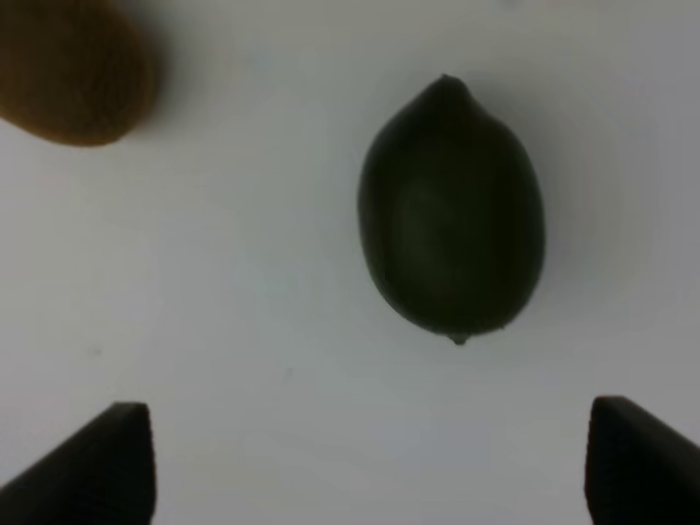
The distance between the lens and the kiwi seen at <71, 71> is 21.7 centimetres.
Checking pixel <643, 106> against the green fruit seen at <451, 209>, the one with less depth is the green fruit seen at <451, 209>.
From the viewpoint of this photo, pixel <564, 473> is 26.9 centimetres away.
When pixel <463, 448> and pixel <83, 141> are compared by distance to the camera, the closer is pixel <83, 141>.
In this image, the depth of pixel <118, 146> is roughly 26.3 centimetres.
The straight-line distance between the kiwi seen at <71, 71> and the green fruit seen at <451, 209> is 13.0 centimetres.
The depth of pixel <607, 160> is 24.4 centimetres.
